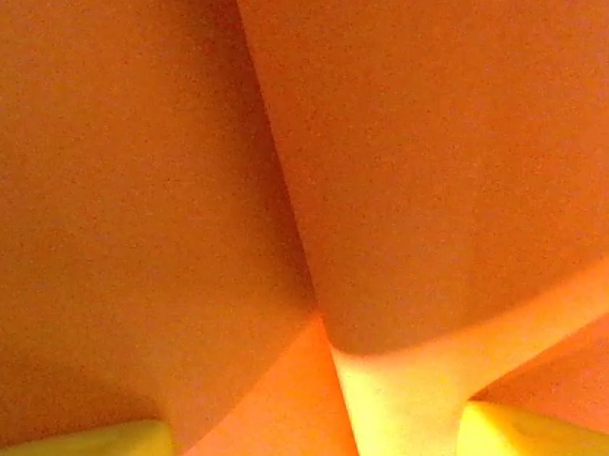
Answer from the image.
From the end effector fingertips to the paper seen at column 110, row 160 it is 5.3 cm.
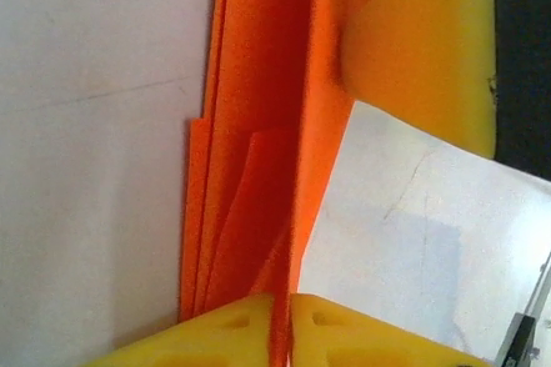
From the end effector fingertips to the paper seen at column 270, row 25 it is 5.5 cm.
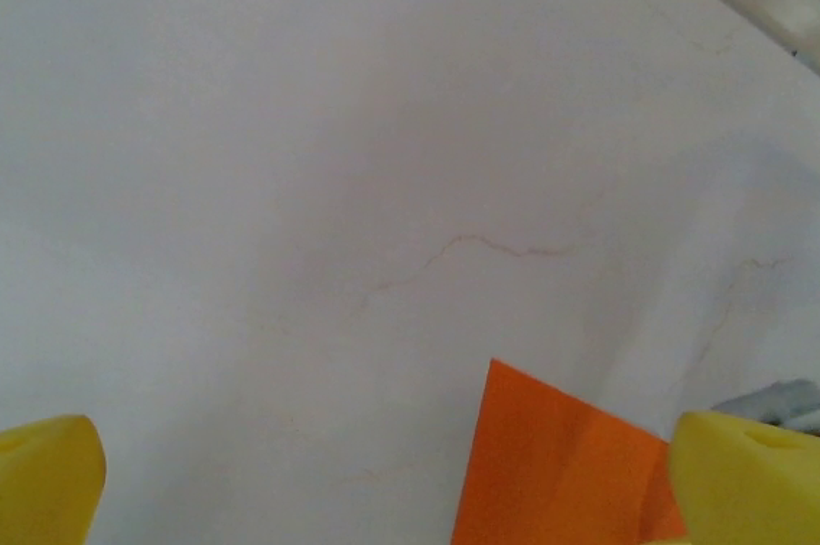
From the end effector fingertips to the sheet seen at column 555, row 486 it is 20.3 cm.
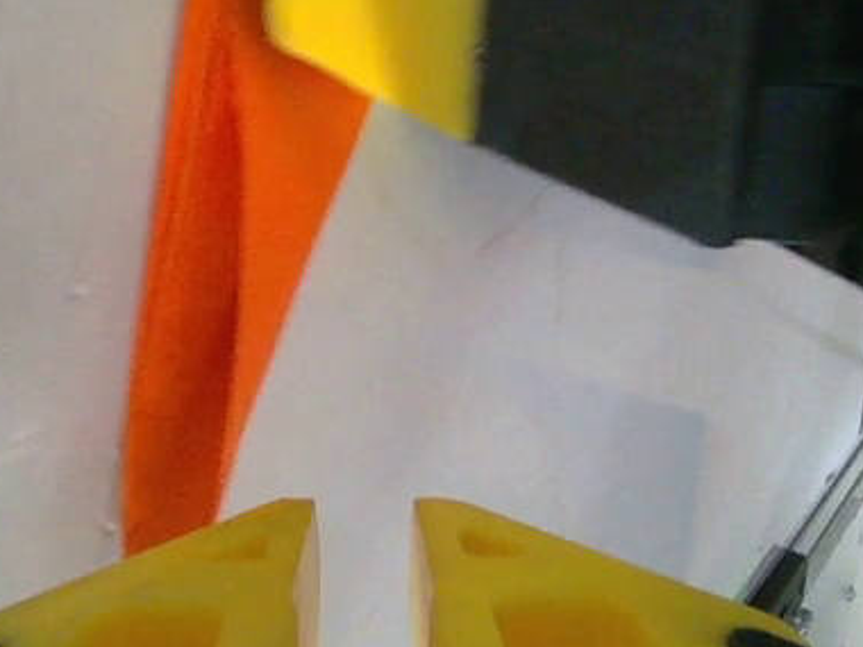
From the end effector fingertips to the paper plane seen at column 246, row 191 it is 5.9 cm.
